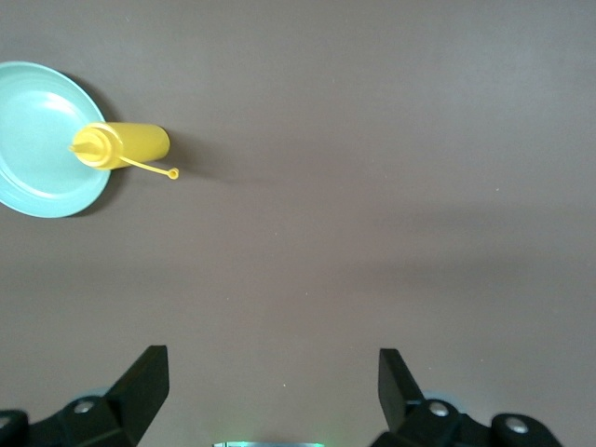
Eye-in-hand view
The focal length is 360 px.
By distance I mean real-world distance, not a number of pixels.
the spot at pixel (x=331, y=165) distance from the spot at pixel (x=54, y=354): 54.0 cm.
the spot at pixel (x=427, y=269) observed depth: 54.2 cm.
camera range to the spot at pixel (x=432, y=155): 49.7 cm.
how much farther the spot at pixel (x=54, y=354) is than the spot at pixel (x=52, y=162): 8.8 cm.
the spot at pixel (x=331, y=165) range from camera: 50.0 cm.
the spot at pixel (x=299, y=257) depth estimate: 53.7 cm.
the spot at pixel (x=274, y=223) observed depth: 52.2 cm.
